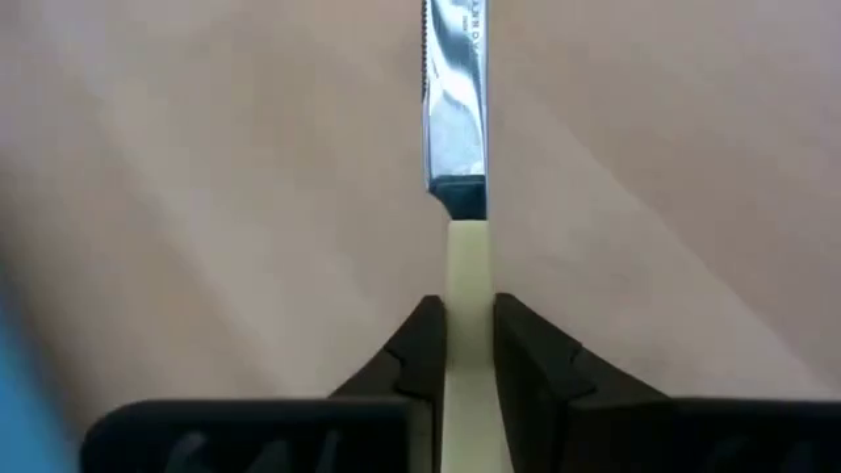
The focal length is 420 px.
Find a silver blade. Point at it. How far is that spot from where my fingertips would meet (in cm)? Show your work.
Where the fingertips would meet: pixel (463, 310), depth ≈ 10.9 cm
Silver blade: pixel (460, 38), depth ≈ 9.7 cm
Ahead = object depth − fingertip depth = 9.7 − 10.9 = -1.2 cm
Right of the fingertips ≈ -0.2 cm
Down from the fingertips ≈ -6.5 cm
Total distance = √(ahead² + right² + down²) = √((-1.2)² + (-0.2)² + (-6.5)²) = 6.6 cm
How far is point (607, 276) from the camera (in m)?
0.138
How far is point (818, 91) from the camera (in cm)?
13.9
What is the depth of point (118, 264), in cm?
16.2
